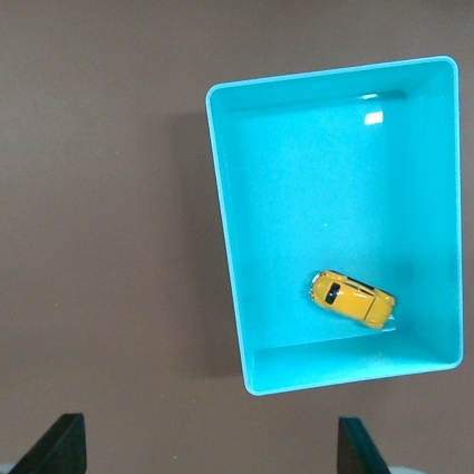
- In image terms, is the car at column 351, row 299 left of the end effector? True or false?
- false
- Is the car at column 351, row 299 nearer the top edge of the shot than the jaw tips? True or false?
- True.
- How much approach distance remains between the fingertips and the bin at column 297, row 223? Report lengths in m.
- Estimated 0.379 m.
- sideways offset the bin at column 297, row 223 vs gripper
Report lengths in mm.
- Roughly 80 mm to the right for the bin at column 297, row 223.
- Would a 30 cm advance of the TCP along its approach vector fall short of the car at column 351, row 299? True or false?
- true
